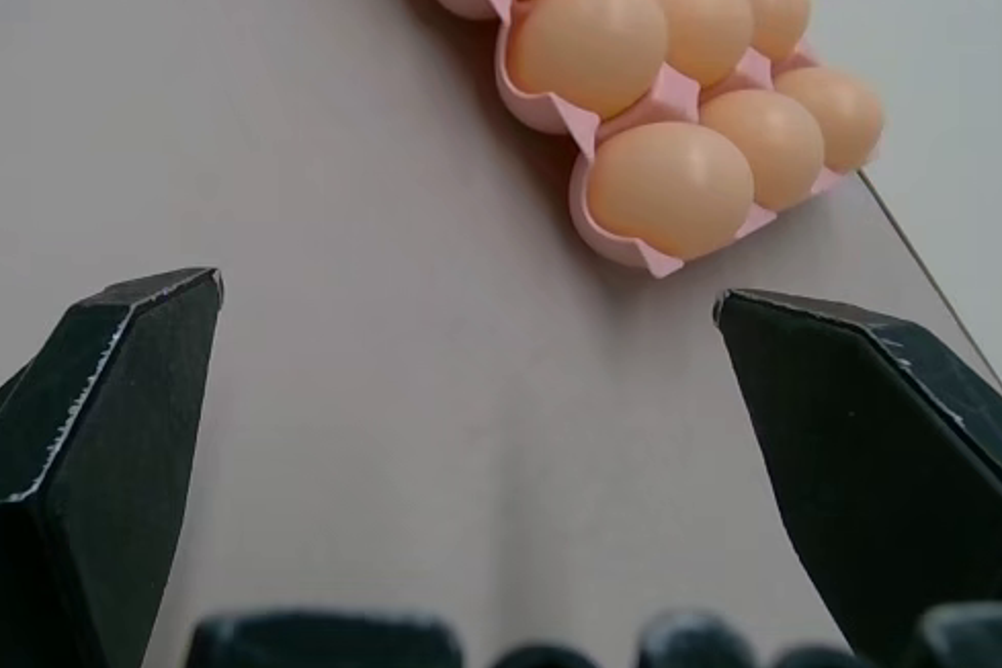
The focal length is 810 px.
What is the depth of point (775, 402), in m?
0.090
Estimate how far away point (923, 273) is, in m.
0.302
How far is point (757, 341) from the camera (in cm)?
9.3
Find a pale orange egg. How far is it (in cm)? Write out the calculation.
Pixel: (587, 48)
Edge pixels: (524, 19), (660, 63)
Apparent span = √((660 − 524)² + (63 − 19)²) = 143 px
True span ≈ 4.0 cm
Distance = focal length × true span / apparent span = 810 × 4.0 / 143 = 22.7 cm
